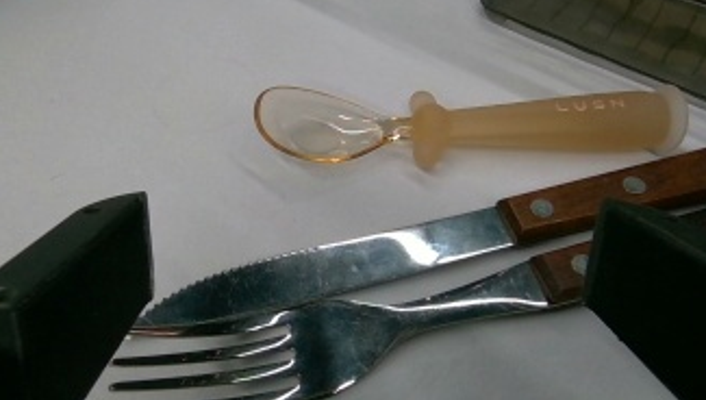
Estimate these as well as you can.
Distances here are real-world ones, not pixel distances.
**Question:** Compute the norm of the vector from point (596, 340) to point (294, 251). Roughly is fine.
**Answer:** 0.08 meters.

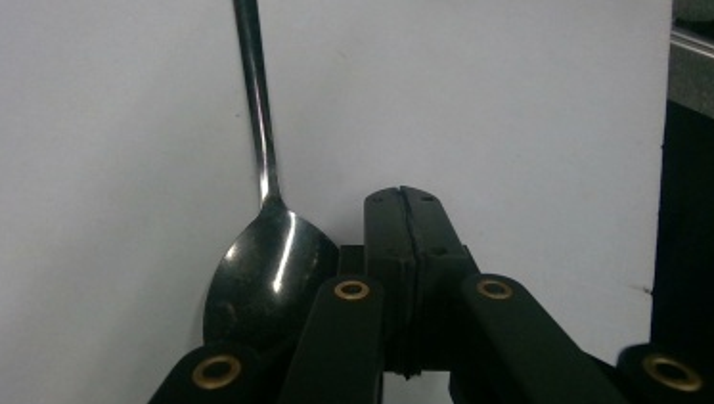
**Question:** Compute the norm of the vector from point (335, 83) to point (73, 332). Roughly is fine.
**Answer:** 0.10 meters.

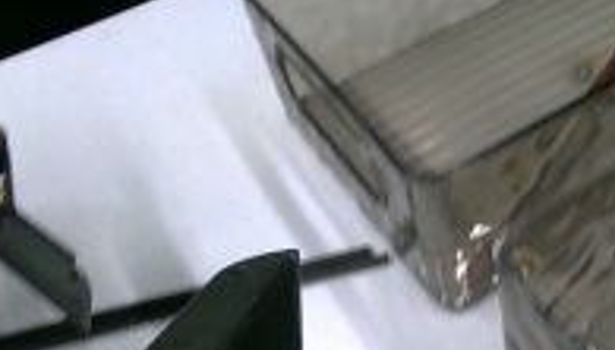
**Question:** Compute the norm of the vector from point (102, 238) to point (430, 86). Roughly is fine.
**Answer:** 0.17 meters.

